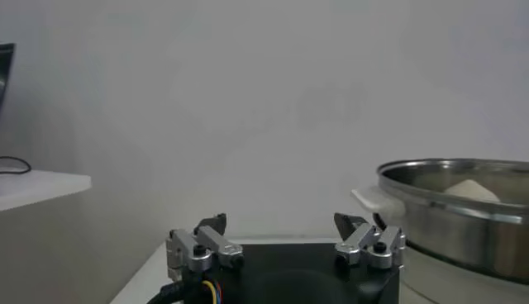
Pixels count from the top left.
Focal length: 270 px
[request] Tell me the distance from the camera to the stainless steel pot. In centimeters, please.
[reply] approx. 25.0 centimetres
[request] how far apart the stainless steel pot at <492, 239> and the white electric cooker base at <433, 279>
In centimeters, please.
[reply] approx. 7.6 centimetres
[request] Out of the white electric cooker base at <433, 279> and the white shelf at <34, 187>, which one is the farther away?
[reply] the white shelf
